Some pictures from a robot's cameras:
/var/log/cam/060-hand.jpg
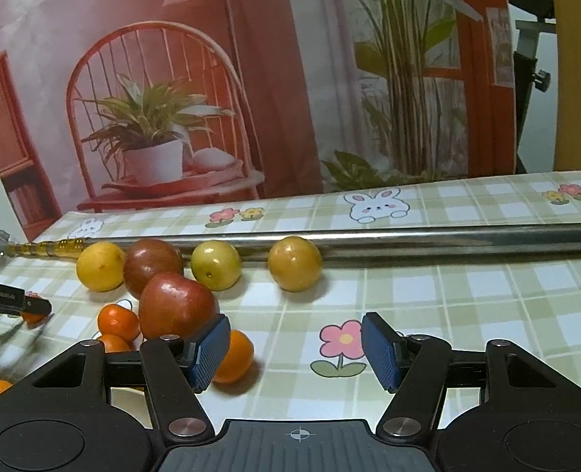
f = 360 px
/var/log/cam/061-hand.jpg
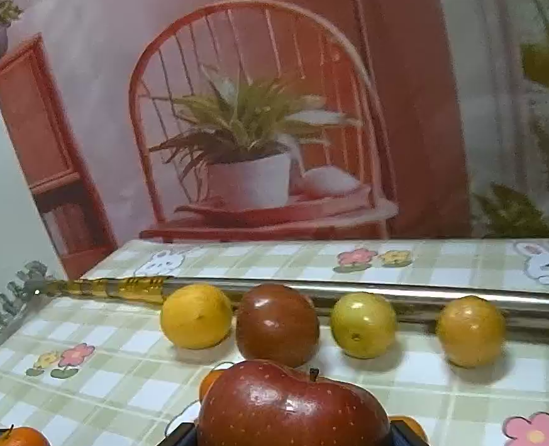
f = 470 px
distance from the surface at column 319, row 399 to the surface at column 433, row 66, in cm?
Somewhere around 57.1 centimetres.
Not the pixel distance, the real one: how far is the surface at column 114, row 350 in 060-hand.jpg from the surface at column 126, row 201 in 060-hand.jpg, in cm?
Roughly 58.7 centimetres.
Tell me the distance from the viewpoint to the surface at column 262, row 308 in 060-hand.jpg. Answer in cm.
Maybe 31.1 centimetres.
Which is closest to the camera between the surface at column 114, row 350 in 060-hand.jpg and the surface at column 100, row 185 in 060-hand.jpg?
The surface at column 114, row 350 in 060-hand.jpg, it seems.
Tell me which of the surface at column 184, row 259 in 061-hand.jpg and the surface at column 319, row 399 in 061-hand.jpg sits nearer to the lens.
The surface at column 319, row 399 in 061-hand.jpg is the nearer one.
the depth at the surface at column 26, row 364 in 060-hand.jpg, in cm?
It's about 28.3 centimetres away.
